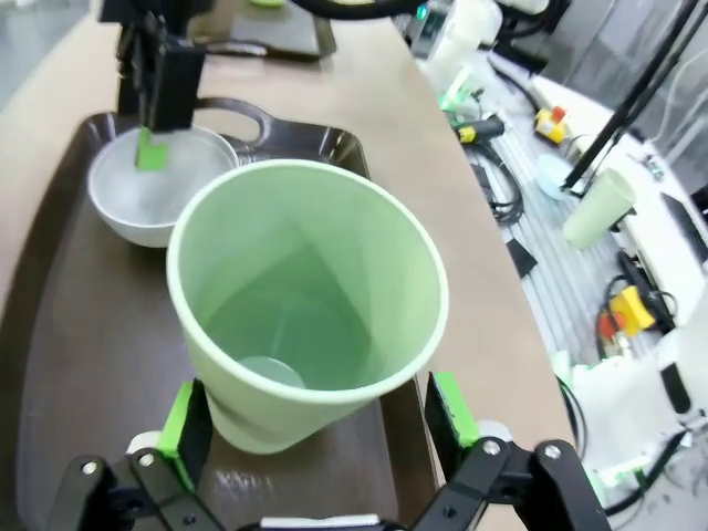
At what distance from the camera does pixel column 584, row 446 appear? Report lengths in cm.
The camera is 39.5 centimeters from pixel column 584, row 446.
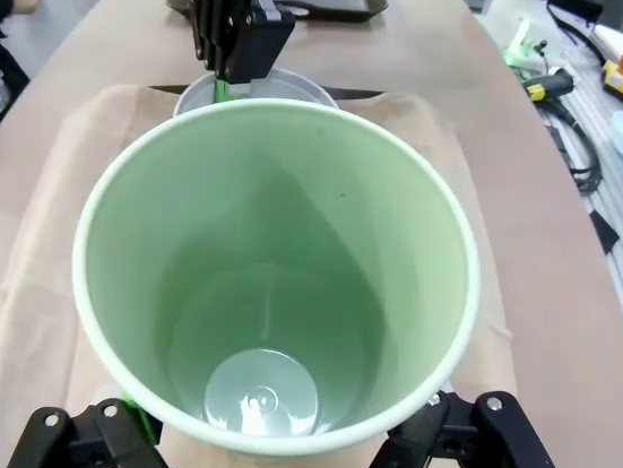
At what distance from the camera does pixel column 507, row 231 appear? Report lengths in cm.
The camera is 30.3 centimeters from pixel column 507, row 231.
